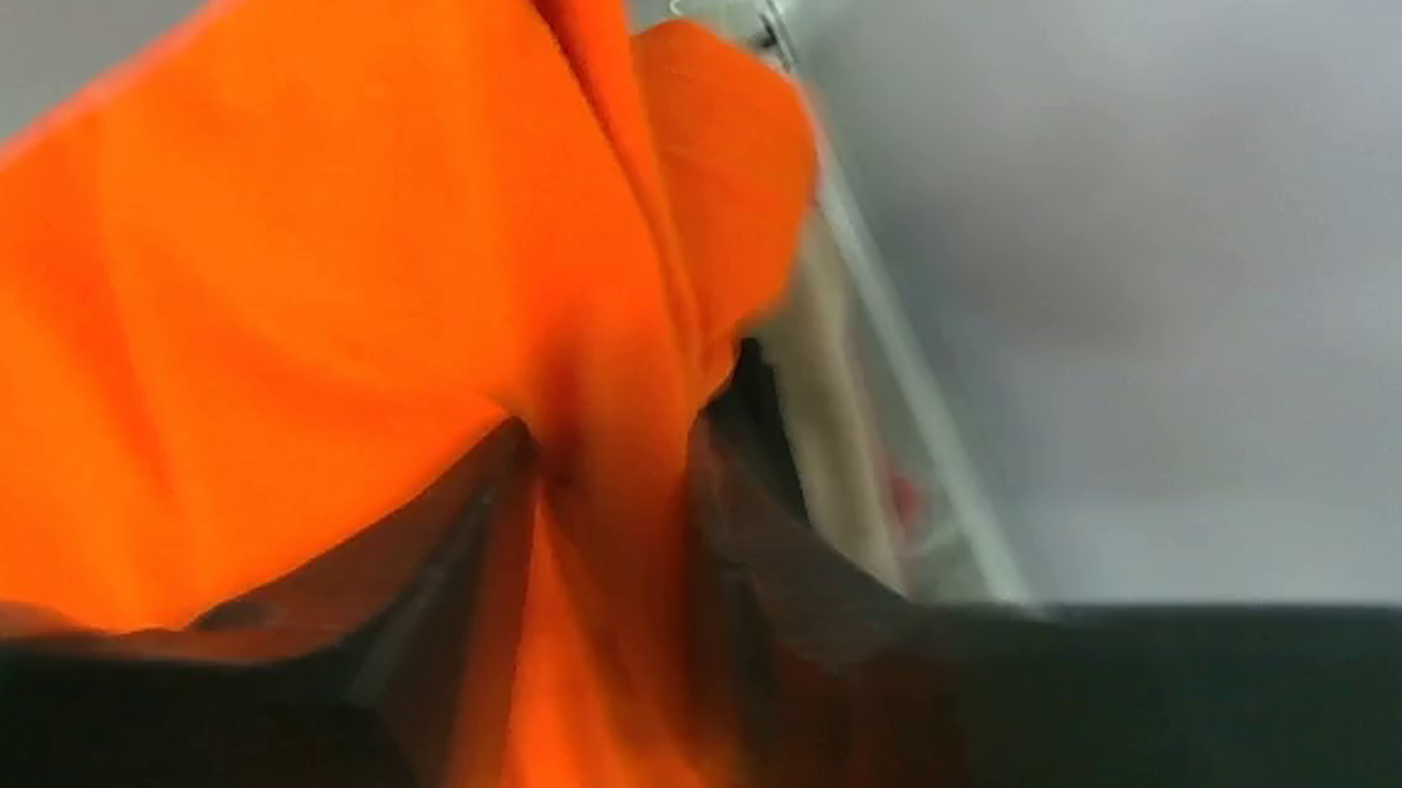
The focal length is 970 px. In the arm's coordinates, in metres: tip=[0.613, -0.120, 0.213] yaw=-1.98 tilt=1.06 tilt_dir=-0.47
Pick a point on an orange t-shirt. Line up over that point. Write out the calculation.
Orange t-shirt: pixel (255, 282)
Going straight down, the gripper lands at: (604, 442)
Offset right in the picture ≈ -0.057 m
Offset up in the picture ≈ 0.025 m
Picture right, in the arm's axes = (cos(yaw), sin(yaw)) = (cos(-1.98), sin(-1.98)) = (-0.398, -0.917)
Picture up, in the arm's axes = (-sin(yaw), cos(yaw)) = (0.917, -0.398)
Move = offset right · picture right + offset up · picture up = -0.057 · (-0.398, -0.917) + 0.025 · (0.917, -0.398) = (0.046, 0.042) m
Target = tip + move = (0.613, -0.120) + (0.046, 0.042) = (0.659, -0.078) m
Length of the move = √(0.046² + 0.042²) = 0.062 m
Lined up before moving (within 0.02 m)? 0.062 ≥ 0.02, so no
